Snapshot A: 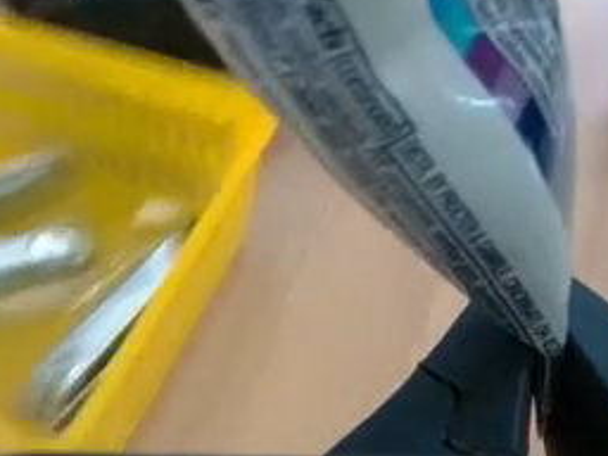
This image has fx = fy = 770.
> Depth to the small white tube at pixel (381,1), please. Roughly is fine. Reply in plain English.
2in, roughly.
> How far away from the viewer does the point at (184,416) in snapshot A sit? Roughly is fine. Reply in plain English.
Around 9in.
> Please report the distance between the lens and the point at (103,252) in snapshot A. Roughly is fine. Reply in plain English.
Roughly 11in.
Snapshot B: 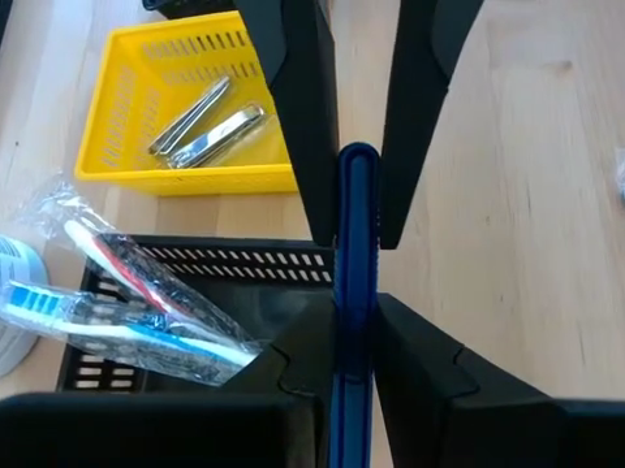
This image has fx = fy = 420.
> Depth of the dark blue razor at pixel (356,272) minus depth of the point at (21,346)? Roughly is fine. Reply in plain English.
Depth difference is -7in.
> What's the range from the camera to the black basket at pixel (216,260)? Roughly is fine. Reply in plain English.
Depth: 10in.
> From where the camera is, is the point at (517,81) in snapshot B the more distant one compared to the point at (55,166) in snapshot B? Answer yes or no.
No
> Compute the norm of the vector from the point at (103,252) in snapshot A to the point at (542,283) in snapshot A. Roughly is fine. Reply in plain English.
Around 8in, point to point.
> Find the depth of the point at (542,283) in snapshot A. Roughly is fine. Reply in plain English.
3in, roughly.
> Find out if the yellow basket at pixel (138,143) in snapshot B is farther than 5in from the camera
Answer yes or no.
Yes
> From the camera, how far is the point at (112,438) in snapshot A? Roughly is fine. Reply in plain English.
Its depth is about 8in.
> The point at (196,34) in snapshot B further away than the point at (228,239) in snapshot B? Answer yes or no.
Yes
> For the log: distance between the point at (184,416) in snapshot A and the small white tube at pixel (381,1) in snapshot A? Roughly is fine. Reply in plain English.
It's about 8in.
